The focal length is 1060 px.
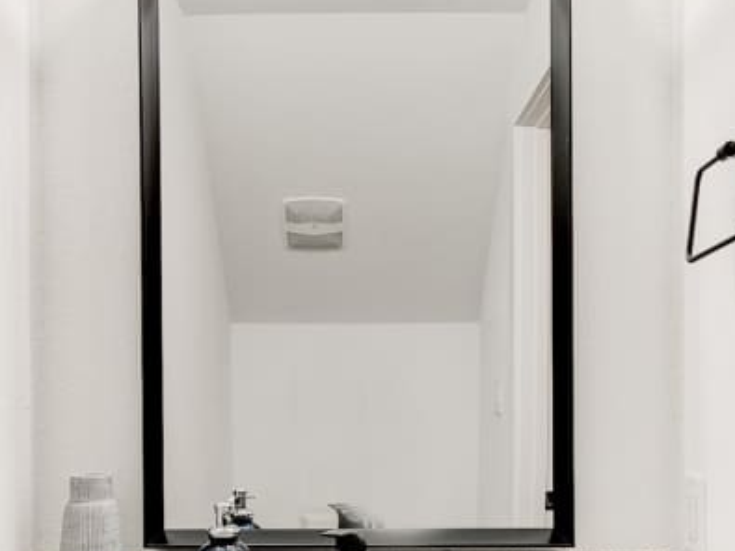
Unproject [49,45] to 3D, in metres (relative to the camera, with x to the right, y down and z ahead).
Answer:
(-0.48, -0.34, 1.62)

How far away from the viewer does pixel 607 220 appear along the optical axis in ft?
5.28

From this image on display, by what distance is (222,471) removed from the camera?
1.55 metres

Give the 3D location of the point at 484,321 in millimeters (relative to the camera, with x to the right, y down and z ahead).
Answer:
(174, 71, 1599)

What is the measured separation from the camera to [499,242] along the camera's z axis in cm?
161

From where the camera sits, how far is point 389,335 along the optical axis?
160 cm

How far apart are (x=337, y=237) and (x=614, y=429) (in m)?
0.50

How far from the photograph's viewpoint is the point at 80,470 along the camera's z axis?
1.55 meters

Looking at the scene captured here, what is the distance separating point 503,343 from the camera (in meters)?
1.59

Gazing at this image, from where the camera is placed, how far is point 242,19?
1.63 m

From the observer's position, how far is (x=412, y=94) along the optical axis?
162 cm

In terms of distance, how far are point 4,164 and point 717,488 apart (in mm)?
1045

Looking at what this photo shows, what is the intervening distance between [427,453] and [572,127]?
53cm

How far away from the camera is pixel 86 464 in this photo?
1.54 meters

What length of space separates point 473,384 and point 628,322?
24cm

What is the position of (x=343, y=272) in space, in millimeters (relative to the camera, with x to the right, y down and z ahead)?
(-38, -1, 1604)

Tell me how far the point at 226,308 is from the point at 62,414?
291mm

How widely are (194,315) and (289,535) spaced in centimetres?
36
